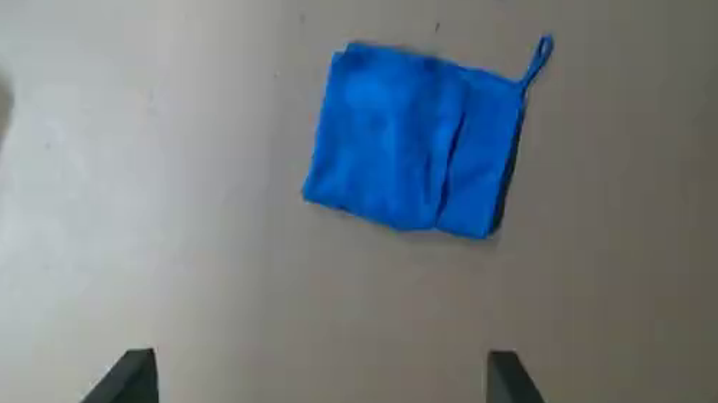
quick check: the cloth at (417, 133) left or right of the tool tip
right
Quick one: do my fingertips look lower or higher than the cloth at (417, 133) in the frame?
Lower.
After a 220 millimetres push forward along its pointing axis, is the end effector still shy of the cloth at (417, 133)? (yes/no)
Yes.
